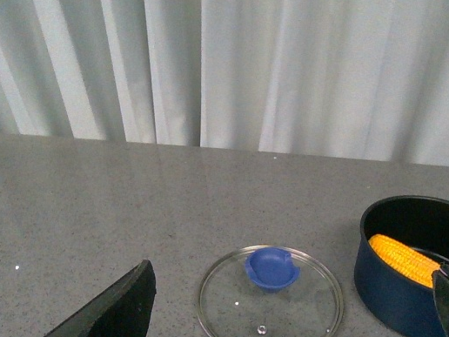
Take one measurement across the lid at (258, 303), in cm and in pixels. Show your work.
Actual span ≈ 16.6 cm
Edges: (197, 303), (343, 303)
Span in the image = 343 − 197 = 146 px
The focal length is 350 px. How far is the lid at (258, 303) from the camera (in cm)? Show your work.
Distance = focal length × actual span ÷ span in the image = 350 × 16.6 ÷ 146 = 39.8 cm
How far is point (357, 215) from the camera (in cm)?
55.3
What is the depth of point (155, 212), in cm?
55.5
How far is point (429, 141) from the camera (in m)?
0.690
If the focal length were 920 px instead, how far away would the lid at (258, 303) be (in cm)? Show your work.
Distance = focal length × actual span ÷ span in the image = 920 × 16.6 ÷ 146 = 104.6 cm
